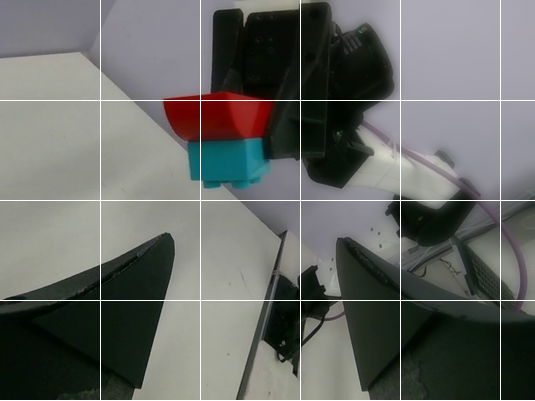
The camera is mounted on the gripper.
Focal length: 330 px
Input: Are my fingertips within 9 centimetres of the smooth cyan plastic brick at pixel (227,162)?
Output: Yep
